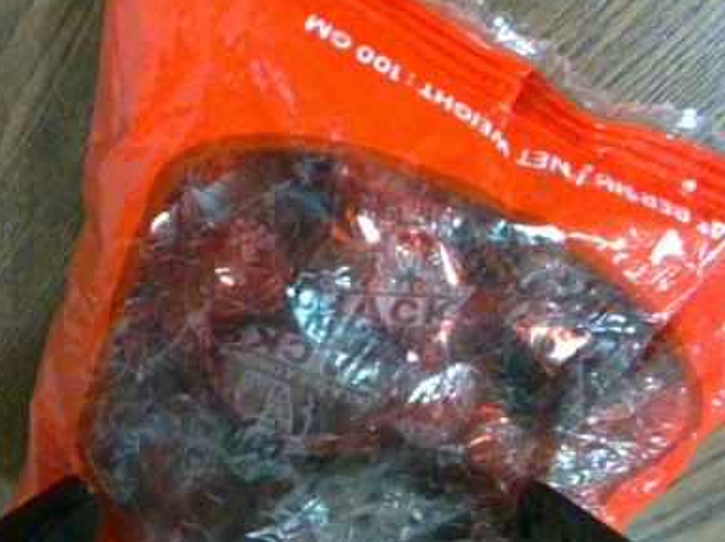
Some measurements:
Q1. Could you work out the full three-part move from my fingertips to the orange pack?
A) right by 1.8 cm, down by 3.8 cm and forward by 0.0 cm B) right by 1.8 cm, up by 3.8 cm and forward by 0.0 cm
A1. B

